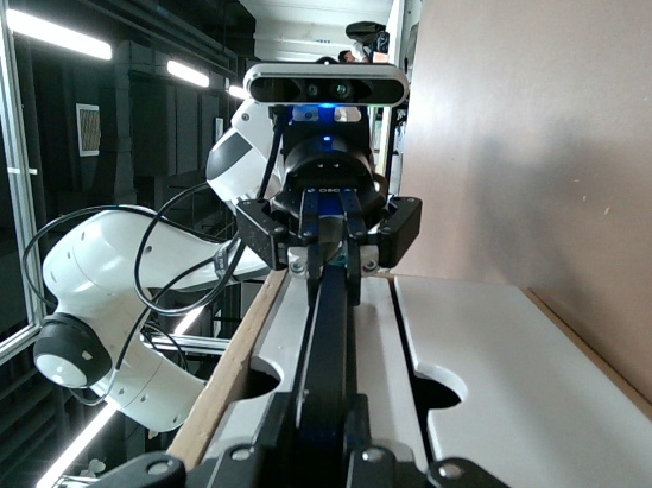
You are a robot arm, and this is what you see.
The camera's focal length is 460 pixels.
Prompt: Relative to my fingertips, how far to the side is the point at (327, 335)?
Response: Right by 0.2 centimetres

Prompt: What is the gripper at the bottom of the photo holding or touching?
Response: The gripper at the bottom appears to be holding or touching a long black bar that points toward the other gripper.

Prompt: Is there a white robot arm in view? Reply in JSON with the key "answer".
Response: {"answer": "yes"}

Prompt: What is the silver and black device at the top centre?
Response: a camera

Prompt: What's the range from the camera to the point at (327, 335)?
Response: 18.2 centimetres

